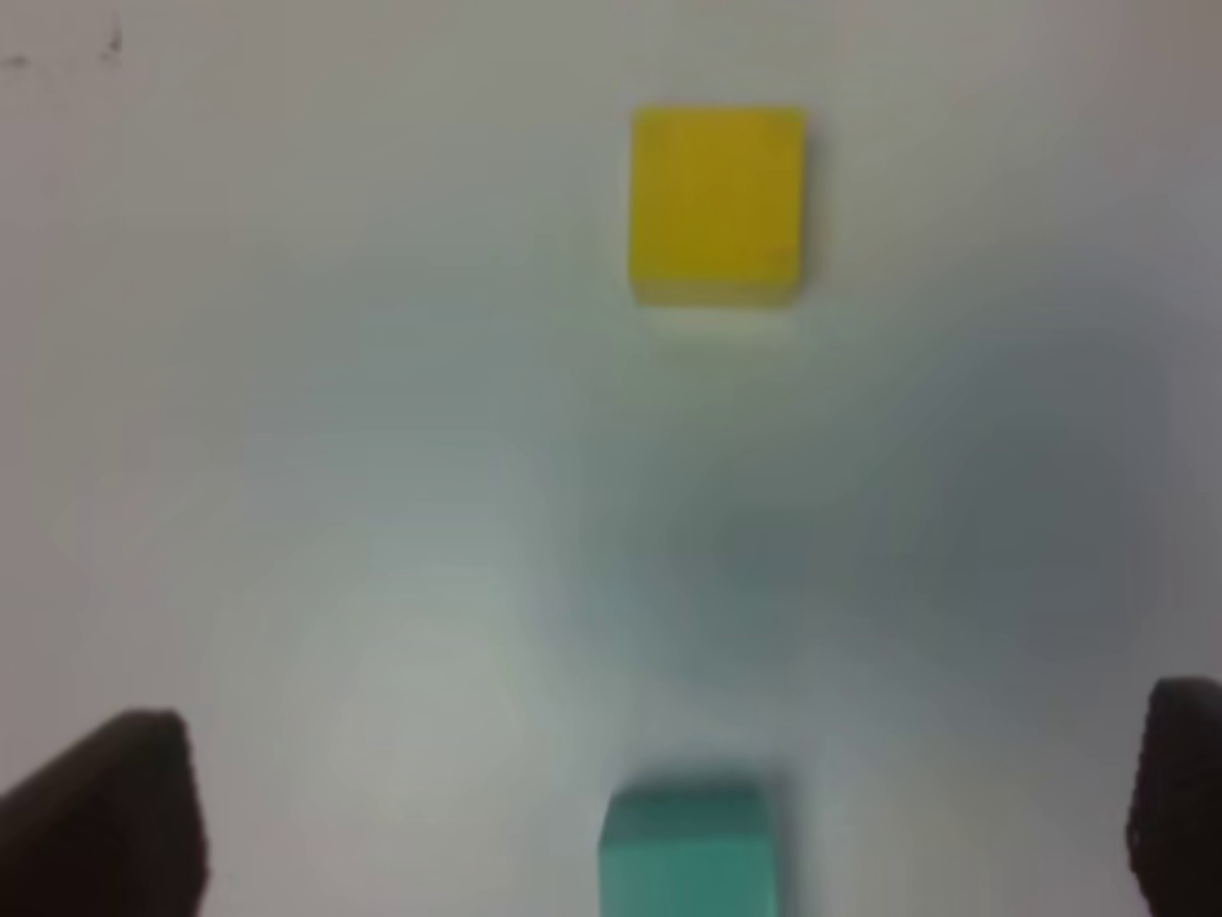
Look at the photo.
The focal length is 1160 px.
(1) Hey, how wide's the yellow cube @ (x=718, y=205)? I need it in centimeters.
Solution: ~4.1 cm
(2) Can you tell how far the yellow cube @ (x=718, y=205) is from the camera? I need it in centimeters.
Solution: ~27.3 cm
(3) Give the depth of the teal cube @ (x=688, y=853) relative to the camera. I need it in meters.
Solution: ~0.265 m
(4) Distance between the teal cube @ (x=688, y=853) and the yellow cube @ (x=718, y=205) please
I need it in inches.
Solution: ~5.9 in
